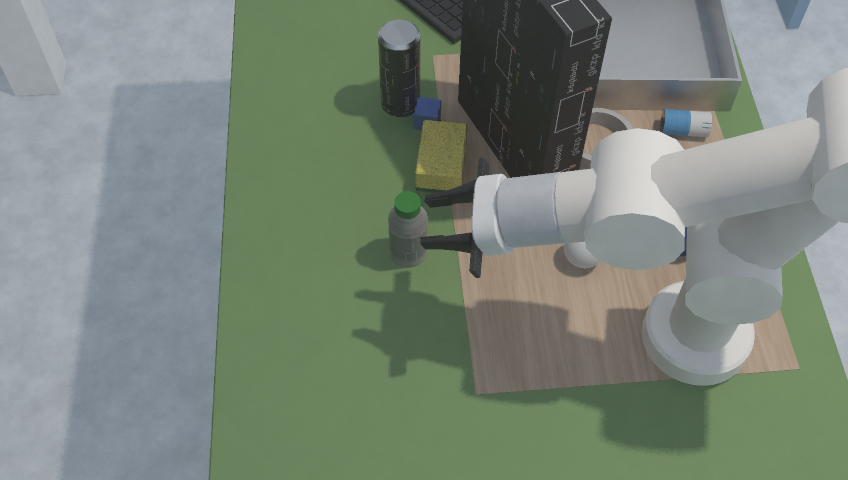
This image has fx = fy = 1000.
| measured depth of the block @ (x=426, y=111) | 1.30 m |
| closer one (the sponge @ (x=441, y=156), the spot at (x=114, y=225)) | The sponge @ (x=441, y=156) |
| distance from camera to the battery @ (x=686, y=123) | 1.30 m |
